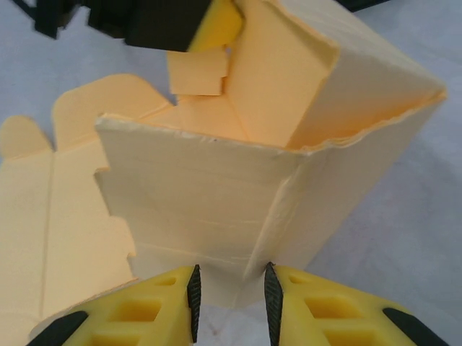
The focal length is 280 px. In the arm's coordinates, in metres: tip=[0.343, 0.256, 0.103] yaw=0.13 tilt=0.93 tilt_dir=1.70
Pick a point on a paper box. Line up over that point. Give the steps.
Paper box: pixel (210, 202)
Spot straight below the gripper: (232, 282)
Gap right in the image ≈ -0.006 m
Gap up in the image ≈ 0.018 m
Image right, in the arm's axes = (cos(yaw), sin(yaw)) = (cos(0.13), sin(0.13)) = (0.992, 0.130)
Image up, in the arm's axes = (-sin(yaw), cos(yaw)) = (-0.130, 0.992)
Move = gap right * image right + gap up * image up = -0.006 * (0.992, 0.130) + 0.018 * (-0.130, 0.992) = (-0.008, 0.017) m
Target = tip + move = (0.343, 0.256) + (-0.008, 0.017) = (0.335, 0.273) m
Distance to move = sqrt((-0.008)^2 + 0.017^2) = 0.019 m
Lined up before moving (within 0.02 m)? 0.019 < 0.02, so yes
